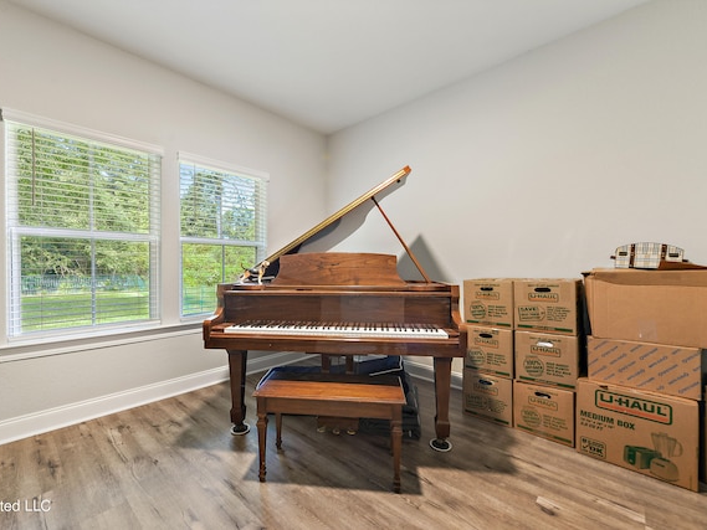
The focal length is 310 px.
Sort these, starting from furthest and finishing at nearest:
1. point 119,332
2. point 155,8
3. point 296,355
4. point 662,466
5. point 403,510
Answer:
point 296,355 > point 119,332 > point 155,8 > point 662,466 > point 403,510

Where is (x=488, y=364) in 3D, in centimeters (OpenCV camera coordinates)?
(92, 69, 220)

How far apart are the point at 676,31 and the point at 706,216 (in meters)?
1.13

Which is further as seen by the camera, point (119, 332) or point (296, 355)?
point (296, 355)

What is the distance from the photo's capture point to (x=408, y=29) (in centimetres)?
222

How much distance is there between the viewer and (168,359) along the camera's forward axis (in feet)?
8.31

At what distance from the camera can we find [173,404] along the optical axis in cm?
238

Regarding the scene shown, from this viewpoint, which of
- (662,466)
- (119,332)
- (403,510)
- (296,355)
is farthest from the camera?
(296,355)

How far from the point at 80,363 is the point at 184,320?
0.74 metres

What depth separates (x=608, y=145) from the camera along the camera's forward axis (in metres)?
2.20

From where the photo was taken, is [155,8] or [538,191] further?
[538,191]

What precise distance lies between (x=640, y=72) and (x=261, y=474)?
3.26 m

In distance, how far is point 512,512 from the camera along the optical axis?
139cm

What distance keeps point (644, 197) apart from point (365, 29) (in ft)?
7.07

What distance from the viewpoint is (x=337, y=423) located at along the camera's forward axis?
74.7 inches

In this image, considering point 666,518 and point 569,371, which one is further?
point 569,371

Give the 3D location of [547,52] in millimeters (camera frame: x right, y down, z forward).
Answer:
(1446, -1594, 2422)

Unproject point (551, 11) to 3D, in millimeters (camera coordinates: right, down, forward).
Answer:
(1278, -1649, 2101)

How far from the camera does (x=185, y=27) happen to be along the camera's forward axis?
6.91 feet

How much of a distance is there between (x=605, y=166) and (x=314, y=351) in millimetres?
2295

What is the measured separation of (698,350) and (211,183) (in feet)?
11.3

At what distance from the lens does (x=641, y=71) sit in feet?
6.83

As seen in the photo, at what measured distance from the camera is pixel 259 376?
9.80 feet
